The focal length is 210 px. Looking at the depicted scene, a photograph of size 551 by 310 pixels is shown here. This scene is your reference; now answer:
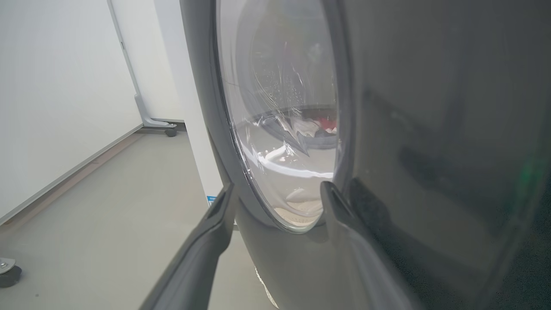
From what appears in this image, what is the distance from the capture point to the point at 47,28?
0.586 metres

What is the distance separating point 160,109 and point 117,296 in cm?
72.3

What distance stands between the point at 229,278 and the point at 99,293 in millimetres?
282

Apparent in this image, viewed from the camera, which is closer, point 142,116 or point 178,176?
point 178,176

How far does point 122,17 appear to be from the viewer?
0.733 meters

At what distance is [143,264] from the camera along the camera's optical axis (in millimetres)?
496

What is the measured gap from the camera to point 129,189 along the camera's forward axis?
70.0cm

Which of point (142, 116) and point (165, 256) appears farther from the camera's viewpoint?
point (142, 116)

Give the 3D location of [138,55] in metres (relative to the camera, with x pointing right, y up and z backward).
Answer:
(-0.535, 0.372, -0.806)

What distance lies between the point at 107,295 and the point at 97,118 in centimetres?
62.0

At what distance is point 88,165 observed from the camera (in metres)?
0.784

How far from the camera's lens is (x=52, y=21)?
0.594 metres

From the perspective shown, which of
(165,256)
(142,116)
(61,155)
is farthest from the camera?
(142,116)

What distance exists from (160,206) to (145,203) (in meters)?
0.054

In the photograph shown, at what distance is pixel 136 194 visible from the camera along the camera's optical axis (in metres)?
0.684

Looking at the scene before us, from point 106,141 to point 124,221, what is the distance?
1.313 feet

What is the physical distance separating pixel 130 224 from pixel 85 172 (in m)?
0.369

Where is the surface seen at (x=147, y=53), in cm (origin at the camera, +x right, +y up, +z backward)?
(-49.0, 37.4, -79.5)

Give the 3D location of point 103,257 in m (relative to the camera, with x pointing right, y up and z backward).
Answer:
(-0.426, -0.263, -0.506)

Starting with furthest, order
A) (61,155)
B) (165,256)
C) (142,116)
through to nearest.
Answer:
(142,116)
(61,155)
(165,256)

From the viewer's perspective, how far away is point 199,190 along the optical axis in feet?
2.310

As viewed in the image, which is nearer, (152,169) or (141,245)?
(141,245)

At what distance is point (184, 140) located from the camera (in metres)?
0.953
